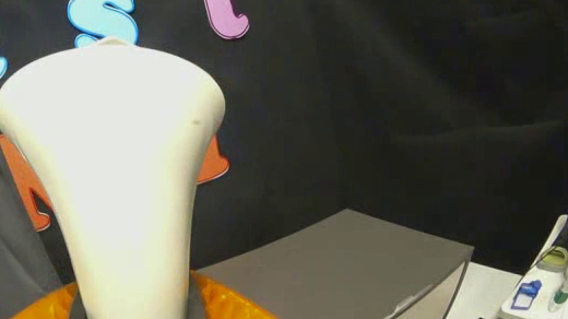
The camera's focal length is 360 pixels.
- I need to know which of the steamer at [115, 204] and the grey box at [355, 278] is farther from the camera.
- It's the grey box.
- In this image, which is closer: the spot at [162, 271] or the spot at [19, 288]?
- The spot at [162, 271] is the nearer one.
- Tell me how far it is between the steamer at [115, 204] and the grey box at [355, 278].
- Around 18.7 inches, point to point.
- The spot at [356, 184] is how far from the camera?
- It's 57.3 inches away.
